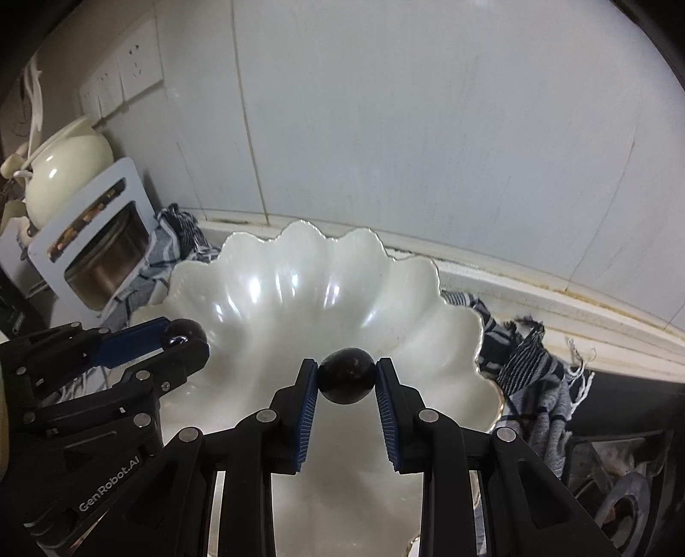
[request] Need depth of the spot at (329,509) from the camera. In inches, please. Roughly is fine.
[reply] 5 inches.
[request] Based on this photo, what's the distance between the spot at (329,509) and the spot at (149,287)? In inches, please. Roughly is fine.
[reply] 12 inches.
[request] how far away is the spot at (318,427) from the camera in this shot
In inches, please. Roughly is fine.
[reply] 7 inches.
[request] Checking: how far is the spot at (149,287) from my camera right now? In inches, please. Roughly is fine.
[reply] 10 inches.
[request] the depth at the spot at (454,282)? In inches, please. Roughly is fine.
[reply] 10 inches.
